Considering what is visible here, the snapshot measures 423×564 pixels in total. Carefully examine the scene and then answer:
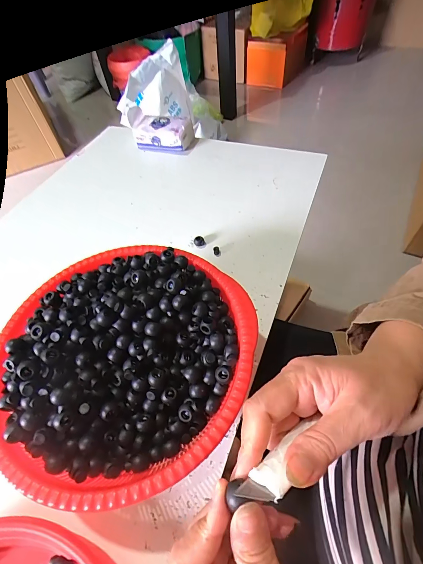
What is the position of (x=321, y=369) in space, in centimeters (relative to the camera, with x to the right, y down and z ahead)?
(6.9, 5.5, 18.0)

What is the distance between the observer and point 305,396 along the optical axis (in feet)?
0.58

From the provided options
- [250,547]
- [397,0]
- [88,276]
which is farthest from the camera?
[397,0]

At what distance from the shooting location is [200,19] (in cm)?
177.9

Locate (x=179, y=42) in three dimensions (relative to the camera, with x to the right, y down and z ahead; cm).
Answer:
(-20.0, -149.7, 180.8)

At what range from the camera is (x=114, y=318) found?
0.26 m

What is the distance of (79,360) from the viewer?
0.835ft

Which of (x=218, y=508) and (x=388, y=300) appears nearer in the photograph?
(x=218, y=508)

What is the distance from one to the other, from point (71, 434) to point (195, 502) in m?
0.13

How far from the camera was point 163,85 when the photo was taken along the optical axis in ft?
3.91

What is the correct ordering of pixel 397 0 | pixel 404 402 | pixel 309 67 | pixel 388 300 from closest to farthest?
1. pixel 404 402
2. pixel 388 300
3. pixel 397 0
4. pixel 309 67

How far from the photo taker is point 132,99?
128.0 cm

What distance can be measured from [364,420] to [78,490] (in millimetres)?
192

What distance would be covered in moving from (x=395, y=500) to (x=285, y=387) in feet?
0.41

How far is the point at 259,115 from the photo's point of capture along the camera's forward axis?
184.3 cm

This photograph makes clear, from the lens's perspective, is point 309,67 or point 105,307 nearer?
point 105,307

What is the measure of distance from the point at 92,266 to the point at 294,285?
0.68 metres

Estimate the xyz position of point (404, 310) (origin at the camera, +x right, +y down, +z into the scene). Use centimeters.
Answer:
(15.5, 2.3, 23.2)

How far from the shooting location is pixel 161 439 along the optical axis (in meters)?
0.25

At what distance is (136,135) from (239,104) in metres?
1.52

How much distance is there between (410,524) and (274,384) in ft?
0.47

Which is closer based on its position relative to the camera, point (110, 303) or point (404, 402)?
point (404, 402)

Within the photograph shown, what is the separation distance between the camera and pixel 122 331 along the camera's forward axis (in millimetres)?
264
